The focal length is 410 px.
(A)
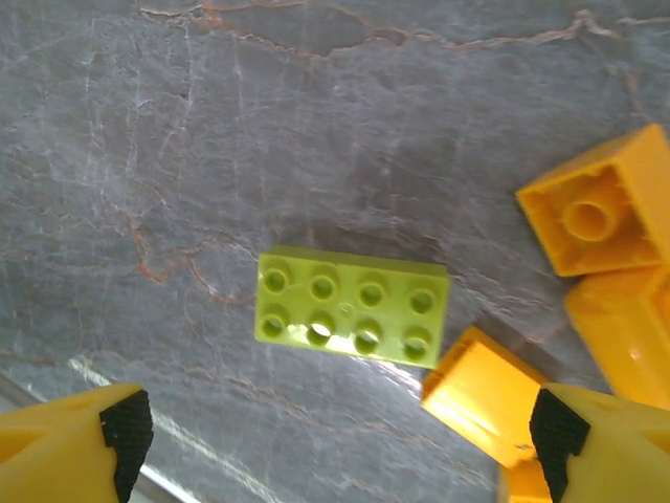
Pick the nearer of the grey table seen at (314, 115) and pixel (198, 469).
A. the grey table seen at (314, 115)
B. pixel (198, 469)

A

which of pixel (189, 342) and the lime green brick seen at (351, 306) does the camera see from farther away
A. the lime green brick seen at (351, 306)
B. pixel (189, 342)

B

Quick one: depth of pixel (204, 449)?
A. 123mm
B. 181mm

B

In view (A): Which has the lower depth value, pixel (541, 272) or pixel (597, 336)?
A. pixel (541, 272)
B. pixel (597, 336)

B

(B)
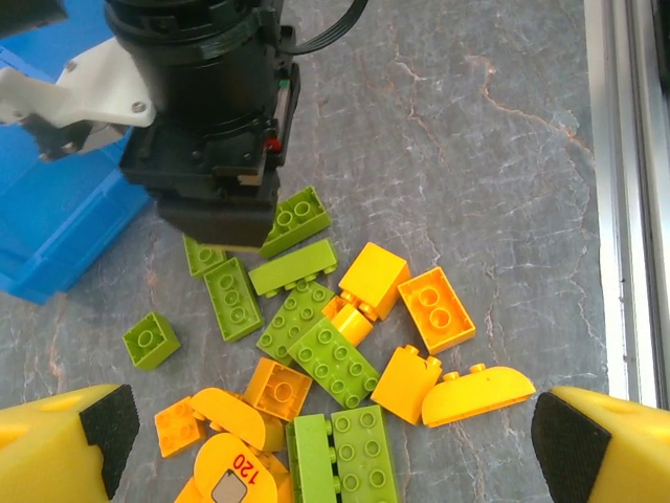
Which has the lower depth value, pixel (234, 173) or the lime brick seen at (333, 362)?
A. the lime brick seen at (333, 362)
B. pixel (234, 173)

B

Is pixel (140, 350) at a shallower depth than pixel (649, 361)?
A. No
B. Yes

A

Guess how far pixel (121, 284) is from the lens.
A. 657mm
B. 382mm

B

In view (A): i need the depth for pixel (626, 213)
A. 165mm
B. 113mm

B

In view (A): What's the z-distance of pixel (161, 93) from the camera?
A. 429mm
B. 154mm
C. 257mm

B

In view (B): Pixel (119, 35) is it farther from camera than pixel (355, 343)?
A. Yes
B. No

B

